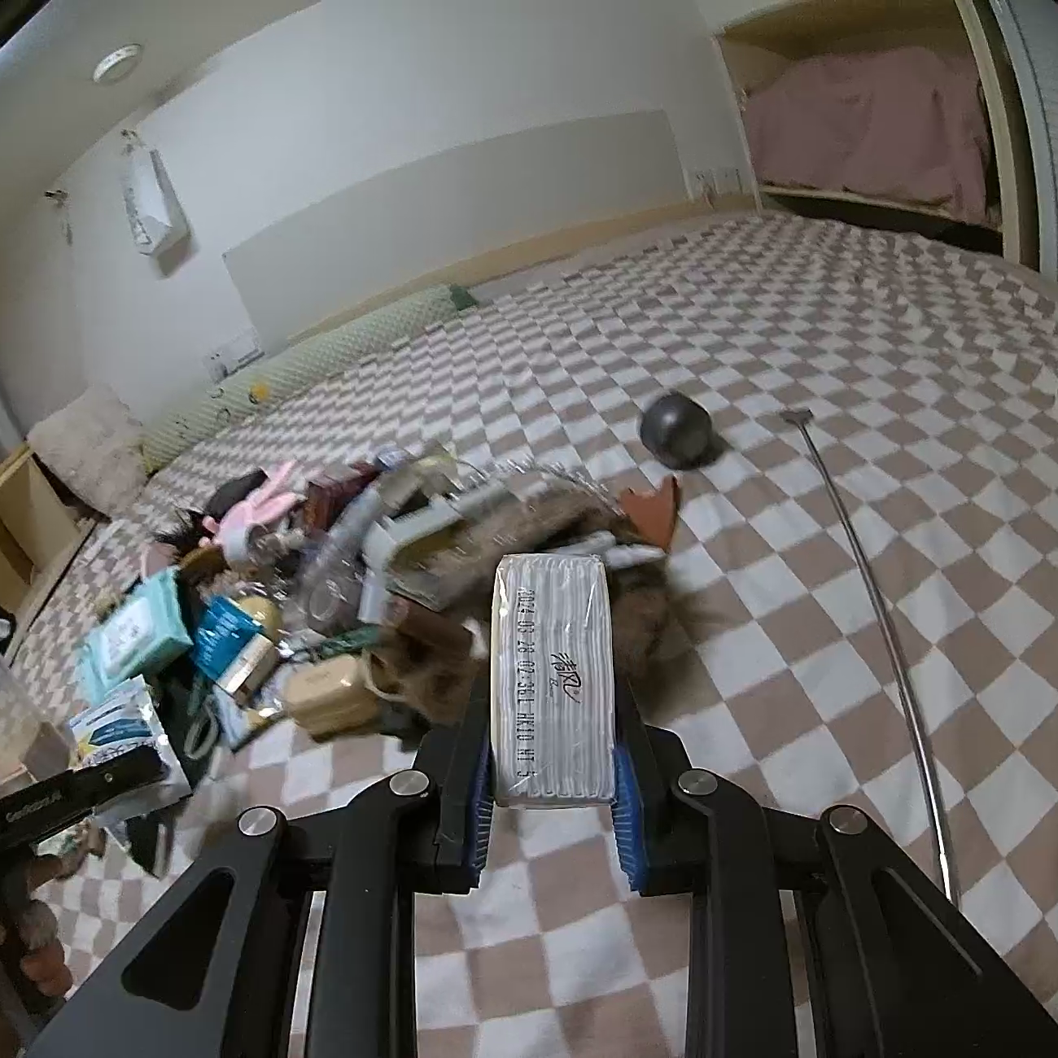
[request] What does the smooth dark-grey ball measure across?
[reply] 5.8 cm.
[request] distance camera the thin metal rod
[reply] 38.8 cm.
